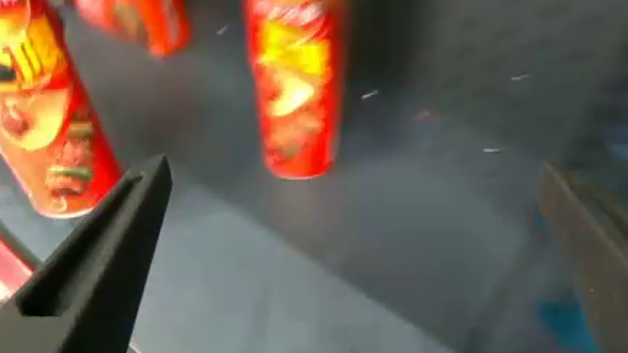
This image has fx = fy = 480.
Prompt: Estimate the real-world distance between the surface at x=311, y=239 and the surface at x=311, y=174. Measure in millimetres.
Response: Approximately 67mm.

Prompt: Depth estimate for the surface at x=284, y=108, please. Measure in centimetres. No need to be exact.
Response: Approximately 39cm.

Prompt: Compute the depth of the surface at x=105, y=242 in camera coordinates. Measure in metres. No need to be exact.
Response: Approximately 0.09m.

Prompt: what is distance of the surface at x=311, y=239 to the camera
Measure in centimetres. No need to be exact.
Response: Approximately 39cm.

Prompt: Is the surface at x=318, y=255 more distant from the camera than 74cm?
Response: No.

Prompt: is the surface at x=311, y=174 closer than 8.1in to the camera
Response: No.

